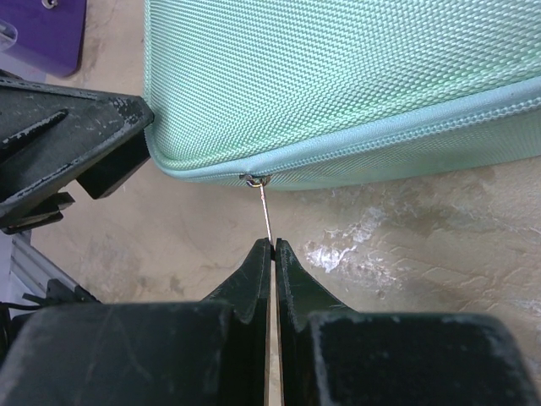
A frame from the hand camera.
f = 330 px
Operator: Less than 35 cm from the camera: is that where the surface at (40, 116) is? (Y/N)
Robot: Y.
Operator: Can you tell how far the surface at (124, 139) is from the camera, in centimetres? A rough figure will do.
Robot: 15 cm.
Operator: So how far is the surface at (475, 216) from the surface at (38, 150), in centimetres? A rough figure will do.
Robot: 20 cm.
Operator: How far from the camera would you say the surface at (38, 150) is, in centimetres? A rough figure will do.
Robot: 14 cm.
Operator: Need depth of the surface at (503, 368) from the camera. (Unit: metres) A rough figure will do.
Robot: 0.03 m.
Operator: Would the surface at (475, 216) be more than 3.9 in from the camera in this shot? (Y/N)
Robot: Y.
